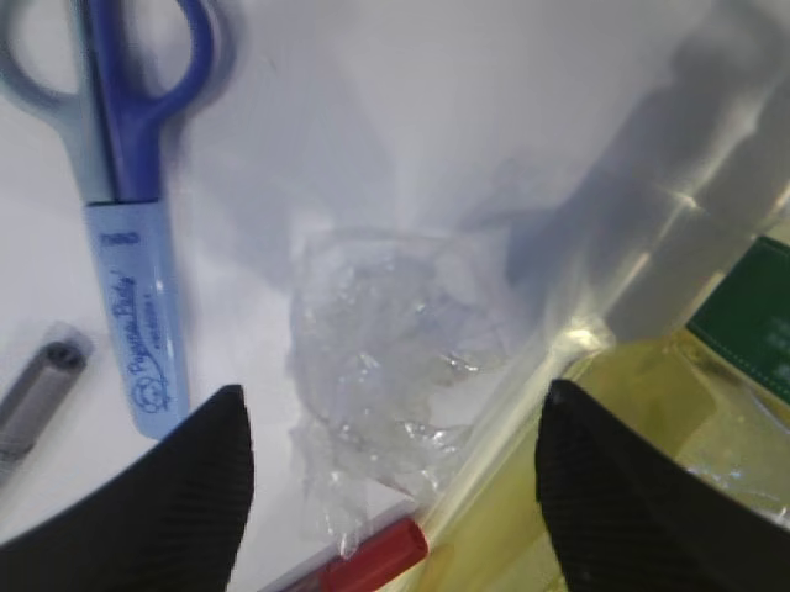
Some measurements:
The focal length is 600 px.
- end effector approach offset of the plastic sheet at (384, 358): 4.5 centimetres
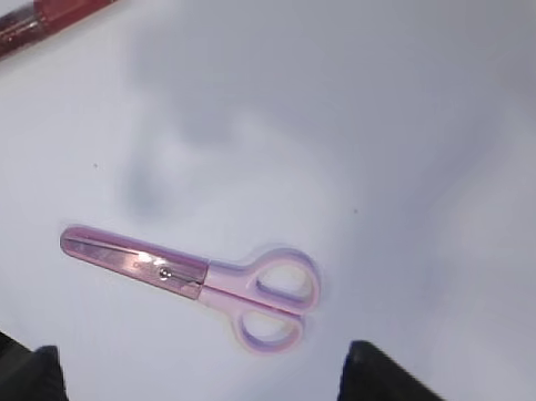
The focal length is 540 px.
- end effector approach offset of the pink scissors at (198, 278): 12.4 centimetres
